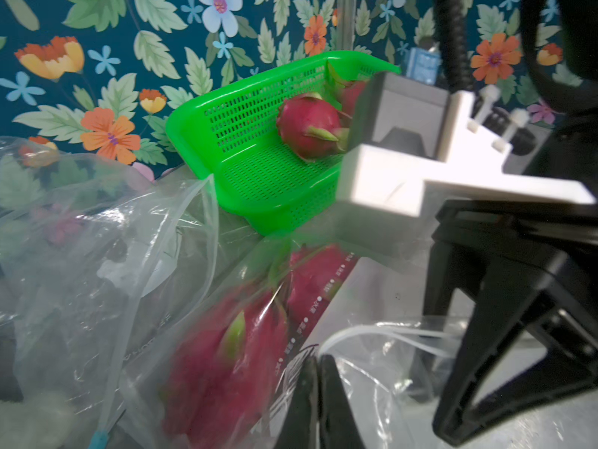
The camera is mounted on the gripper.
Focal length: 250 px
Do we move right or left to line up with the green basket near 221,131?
left
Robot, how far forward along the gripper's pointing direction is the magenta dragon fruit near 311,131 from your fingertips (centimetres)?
33.4 centimetres
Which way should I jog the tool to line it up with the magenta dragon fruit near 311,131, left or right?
left
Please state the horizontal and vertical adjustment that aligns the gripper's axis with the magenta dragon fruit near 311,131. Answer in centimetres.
left 1.8 centimetres / up 3.6 centimetres
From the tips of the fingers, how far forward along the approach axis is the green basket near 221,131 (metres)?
0.384 metres
